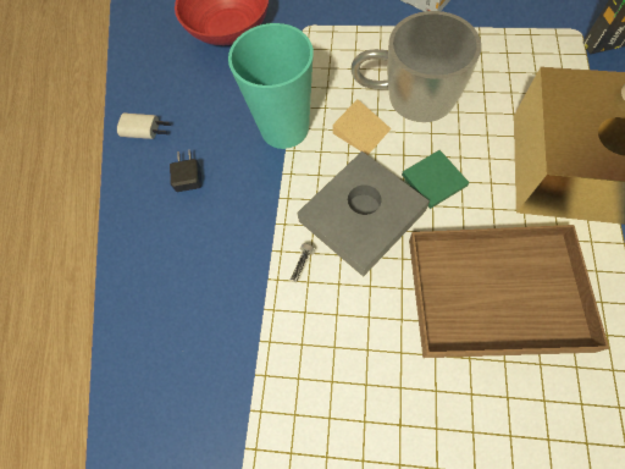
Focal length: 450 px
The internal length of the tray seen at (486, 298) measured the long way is 150 mm.
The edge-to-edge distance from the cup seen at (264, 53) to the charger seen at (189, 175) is 77 mm.
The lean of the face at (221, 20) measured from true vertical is 90 deg.
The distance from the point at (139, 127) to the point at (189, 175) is 96 mm.
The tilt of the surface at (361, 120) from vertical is 72 deg.
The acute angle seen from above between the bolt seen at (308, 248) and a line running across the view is 67 deg.
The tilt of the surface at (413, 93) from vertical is 4 deg.
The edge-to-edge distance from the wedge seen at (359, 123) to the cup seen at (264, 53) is 27 mm.
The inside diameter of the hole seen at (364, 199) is 34 mm.
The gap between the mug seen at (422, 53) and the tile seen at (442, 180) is 41 mm.
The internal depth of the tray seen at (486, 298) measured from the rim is 20 mm.
